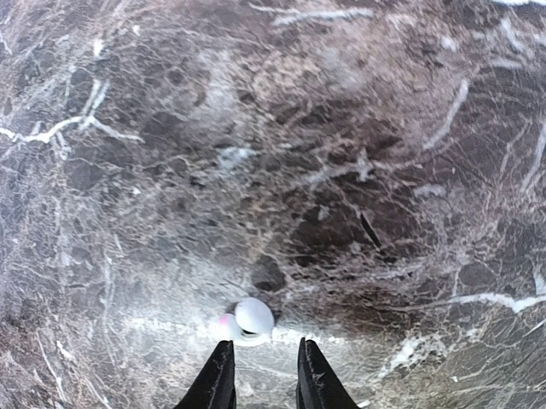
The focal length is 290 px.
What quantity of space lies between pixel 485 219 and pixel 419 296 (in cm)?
4.7

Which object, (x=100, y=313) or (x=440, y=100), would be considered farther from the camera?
(x=100, y=313)

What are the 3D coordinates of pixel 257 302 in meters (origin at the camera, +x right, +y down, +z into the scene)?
(-0.004, 0.045, 0.130)

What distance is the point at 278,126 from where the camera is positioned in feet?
0.409

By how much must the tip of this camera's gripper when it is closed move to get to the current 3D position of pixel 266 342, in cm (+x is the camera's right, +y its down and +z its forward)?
(0.0, 1.4, 3.7)

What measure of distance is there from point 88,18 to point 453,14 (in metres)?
0.222

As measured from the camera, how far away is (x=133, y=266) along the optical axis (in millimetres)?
145

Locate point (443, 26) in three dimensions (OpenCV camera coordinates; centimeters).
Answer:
(8.6, -8.6, 10.5)

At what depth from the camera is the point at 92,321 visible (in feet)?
0.511

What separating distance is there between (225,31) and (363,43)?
67 millimetres

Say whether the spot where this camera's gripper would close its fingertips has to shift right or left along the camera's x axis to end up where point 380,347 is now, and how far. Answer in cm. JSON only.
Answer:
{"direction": "right", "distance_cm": 5.4}

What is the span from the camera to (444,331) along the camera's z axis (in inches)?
4.42

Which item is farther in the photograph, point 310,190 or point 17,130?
point 17,130

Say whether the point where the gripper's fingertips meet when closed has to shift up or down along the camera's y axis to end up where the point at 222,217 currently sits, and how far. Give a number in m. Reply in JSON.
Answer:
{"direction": "up", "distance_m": 0.046}

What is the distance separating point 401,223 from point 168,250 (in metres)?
0.110

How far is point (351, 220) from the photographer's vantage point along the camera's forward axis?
0.120 metres

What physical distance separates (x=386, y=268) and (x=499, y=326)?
7.4 centimetres

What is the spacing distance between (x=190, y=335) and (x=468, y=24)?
21.5 centimetres

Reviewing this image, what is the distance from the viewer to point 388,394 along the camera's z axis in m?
0.119

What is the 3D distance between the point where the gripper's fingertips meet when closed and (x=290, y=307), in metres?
0.036

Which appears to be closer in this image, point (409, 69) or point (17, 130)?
point (409, 69)

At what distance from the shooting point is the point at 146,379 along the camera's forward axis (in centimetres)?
14.9

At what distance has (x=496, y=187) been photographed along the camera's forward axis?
104 millimetres

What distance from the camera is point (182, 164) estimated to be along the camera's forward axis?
0.135 metres

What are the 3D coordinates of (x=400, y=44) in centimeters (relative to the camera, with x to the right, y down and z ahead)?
(6.2, -7.4, 11.0)
